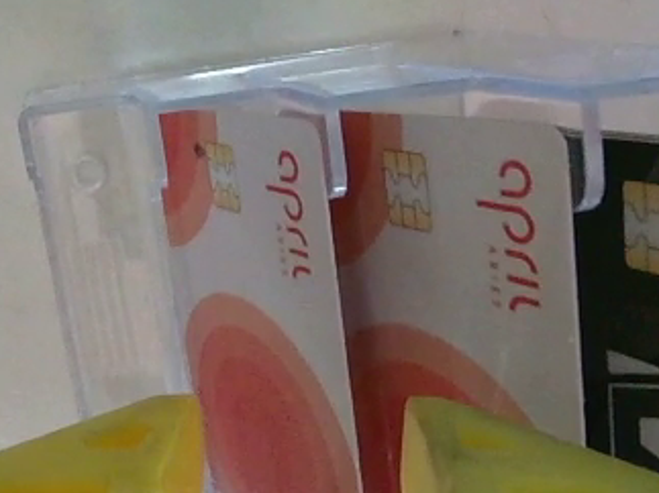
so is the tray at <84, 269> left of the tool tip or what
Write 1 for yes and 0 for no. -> 1
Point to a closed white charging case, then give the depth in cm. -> I don't see any closed white charging case in this image.
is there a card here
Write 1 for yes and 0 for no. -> 1
